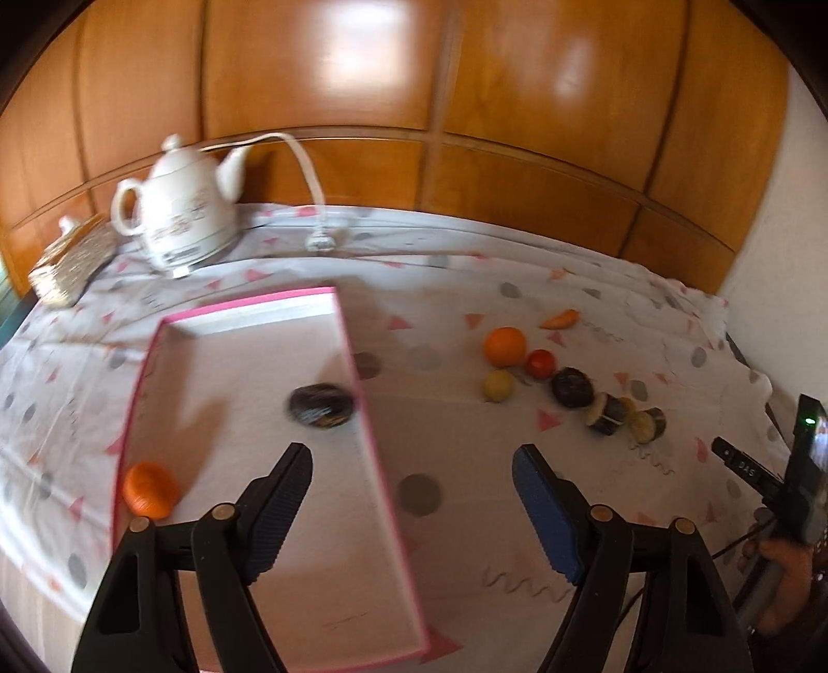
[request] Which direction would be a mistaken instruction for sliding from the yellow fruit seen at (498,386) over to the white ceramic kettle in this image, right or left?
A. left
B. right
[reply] B
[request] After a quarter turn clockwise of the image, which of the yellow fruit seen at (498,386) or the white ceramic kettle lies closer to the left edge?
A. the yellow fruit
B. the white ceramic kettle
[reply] A
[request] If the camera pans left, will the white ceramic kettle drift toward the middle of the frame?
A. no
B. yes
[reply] B
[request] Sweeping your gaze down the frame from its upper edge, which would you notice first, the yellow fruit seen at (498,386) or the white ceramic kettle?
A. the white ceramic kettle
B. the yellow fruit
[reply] A
